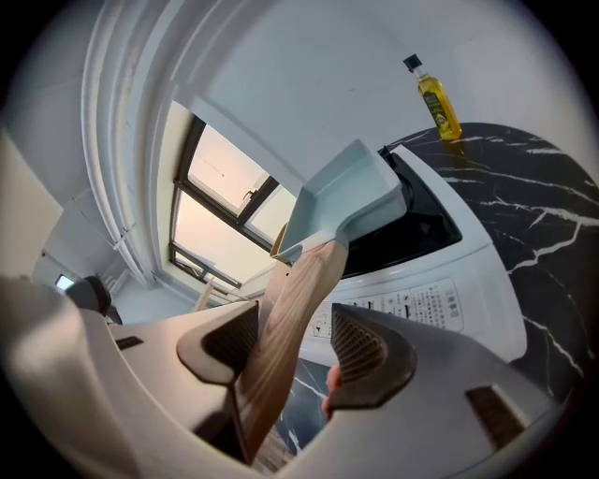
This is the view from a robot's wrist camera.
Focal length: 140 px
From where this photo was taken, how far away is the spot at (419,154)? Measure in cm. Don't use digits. twenty-six centimetres
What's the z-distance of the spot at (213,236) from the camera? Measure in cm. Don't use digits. one hundred ninety-two centimetres
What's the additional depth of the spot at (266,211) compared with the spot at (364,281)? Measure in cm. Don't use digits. one hundred thirty-six centimetres
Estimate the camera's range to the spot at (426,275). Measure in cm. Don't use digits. nine centimetres
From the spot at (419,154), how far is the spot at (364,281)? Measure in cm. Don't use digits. thirty-seven centimetres
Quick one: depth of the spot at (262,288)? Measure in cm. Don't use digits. two hundred fifteen centimetres
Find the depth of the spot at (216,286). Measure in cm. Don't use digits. two hundred seventy-two centimetres
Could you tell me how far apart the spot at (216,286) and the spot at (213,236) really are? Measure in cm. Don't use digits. one hundred forty-four centimetres
